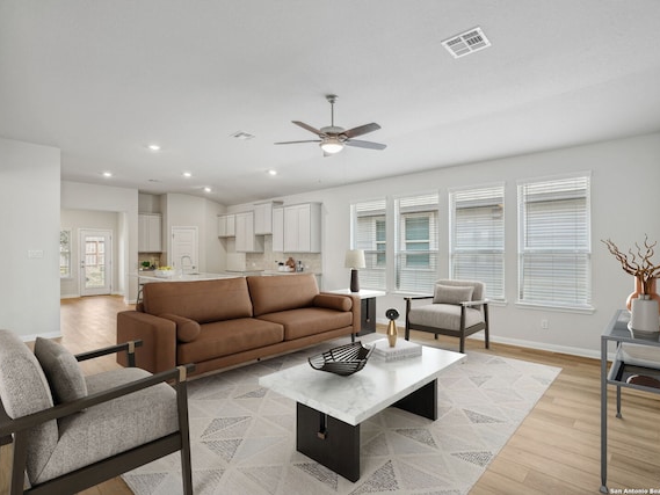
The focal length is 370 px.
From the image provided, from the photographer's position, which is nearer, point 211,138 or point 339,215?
point 211,138

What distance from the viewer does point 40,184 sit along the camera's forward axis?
529 centimetres

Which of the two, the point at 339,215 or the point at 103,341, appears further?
the point at 339,215

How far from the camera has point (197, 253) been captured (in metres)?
9.67

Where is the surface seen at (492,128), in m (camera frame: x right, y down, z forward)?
(1.80, -1.32, 4.08)

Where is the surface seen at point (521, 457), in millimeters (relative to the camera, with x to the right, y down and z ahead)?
(1182, 1294, 2265)

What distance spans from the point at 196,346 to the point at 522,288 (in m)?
4.10

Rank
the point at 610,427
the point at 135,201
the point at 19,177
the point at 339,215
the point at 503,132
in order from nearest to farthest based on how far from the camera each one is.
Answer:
the point at 610,427 → the point at 503,132 → the point at 19,177 → the point at 339,215 → the point at 135,201

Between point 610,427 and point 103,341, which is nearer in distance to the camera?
point 610,427

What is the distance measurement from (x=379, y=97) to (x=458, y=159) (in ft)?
7.29

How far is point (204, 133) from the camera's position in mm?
4613

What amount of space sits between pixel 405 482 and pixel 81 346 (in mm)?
4683

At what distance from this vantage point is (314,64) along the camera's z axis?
285 centimetres

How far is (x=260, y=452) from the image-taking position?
2.33 m

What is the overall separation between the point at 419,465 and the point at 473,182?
13.7 ft

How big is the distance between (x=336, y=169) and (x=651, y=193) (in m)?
4.10

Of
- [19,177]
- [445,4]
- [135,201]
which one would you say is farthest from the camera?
[135,201]

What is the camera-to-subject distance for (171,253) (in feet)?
30.4

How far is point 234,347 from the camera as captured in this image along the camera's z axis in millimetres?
3411

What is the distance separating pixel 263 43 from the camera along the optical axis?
8.49 ft

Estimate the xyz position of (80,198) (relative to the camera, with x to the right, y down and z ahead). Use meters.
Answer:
(-5.20, -1.02, 7.90)

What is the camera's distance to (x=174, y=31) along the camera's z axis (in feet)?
8.18

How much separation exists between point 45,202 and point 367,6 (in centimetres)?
534
